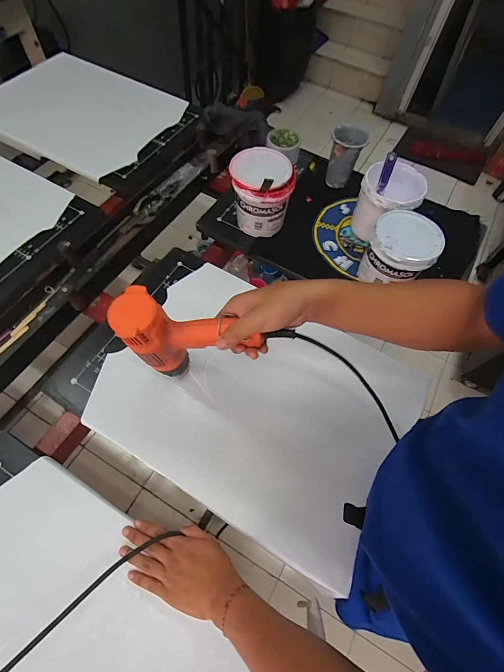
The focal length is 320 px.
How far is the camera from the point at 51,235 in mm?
734

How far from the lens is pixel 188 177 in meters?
0.835

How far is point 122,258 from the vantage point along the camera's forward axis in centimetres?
74.7

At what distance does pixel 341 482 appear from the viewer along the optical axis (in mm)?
509

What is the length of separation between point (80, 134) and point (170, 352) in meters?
0.860

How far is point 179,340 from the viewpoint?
42.2 cm

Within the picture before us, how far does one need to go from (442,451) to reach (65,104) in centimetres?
124.1

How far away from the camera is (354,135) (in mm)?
804

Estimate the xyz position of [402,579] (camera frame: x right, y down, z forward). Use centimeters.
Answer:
(13.8, 22.5, 28.2)

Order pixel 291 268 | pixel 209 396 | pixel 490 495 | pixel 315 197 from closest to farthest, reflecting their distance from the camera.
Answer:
pixel 490 495, pixel 209 396, pixel 291 268, pixel 315 197

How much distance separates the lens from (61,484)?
47.9 cm

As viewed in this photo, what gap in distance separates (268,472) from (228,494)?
0.074 meters

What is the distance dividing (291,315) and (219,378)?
0.854ft

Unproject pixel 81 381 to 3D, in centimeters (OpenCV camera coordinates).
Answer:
(-31.0, 8.4, 56.8)

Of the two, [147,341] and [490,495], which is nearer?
[490,495]

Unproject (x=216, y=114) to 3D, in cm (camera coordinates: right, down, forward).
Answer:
(-9.6, -59.4, 90.2)

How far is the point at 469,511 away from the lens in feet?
0.839

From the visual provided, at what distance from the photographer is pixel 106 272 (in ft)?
2.439

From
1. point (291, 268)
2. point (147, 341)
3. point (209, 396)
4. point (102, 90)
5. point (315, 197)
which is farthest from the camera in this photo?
point (102, 90)

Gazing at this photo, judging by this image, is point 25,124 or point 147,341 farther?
point 25,124

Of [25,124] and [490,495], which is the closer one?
[490,495]

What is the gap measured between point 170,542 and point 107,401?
0.254 m

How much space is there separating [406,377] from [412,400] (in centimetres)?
5.5
